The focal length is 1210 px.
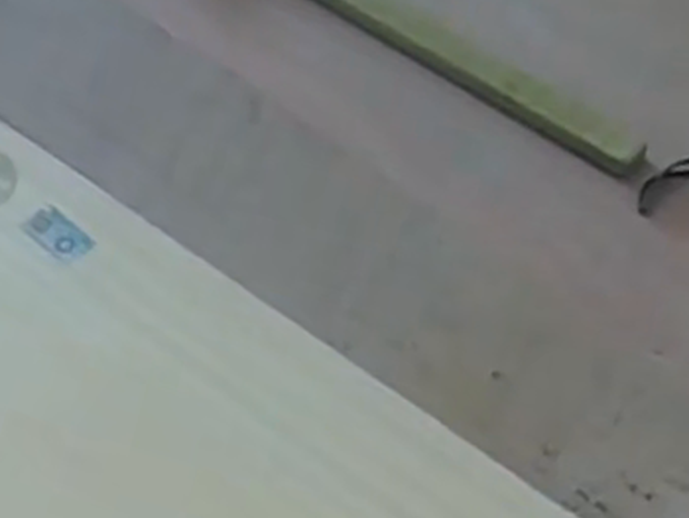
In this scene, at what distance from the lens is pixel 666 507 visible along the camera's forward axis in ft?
2.04

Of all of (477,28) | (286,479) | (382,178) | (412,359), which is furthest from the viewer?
(477,28)

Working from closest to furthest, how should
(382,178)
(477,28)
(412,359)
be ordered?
(412,359) < (382,178) < (477,28)

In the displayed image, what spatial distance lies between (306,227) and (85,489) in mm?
210

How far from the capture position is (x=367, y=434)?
61.6cm

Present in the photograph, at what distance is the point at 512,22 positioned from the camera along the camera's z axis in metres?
0.84

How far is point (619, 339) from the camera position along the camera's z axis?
0.69 meters

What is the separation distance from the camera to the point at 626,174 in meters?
0.77

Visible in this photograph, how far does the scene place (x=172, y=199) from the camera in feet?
2.44

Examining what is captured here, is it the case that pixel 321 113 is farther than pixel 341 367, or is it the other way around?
pixel 321 113

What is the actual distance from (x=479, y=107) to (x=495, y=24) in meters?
0.09

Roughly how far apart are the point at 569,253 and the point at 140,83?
298 millimetres

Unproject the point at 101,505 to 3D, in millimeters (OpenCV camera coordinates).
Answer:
(-122, 123, 603)

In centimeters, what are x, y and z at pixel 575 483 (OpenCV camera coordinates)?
(12.1, 11.8, 62.9)

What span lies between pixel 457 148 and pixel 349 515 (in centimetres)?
26.9

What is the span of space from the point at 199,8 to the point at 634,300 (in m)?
0.36

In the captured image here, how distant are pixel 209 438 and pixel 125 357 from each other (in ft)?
0.24

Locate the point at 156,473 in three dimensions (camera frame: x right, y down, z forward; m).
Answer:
(-0.095, 0.108, 0.608)

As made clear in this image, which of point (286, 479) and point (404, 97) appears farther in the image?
point (404, 97)

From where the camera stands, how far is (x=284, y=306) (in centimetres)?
69.6

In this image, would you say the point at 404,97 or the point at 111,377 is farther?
the point at 404,97

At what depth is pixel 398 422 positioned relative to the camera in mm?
620

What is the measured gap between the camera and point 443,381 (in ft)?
2.18
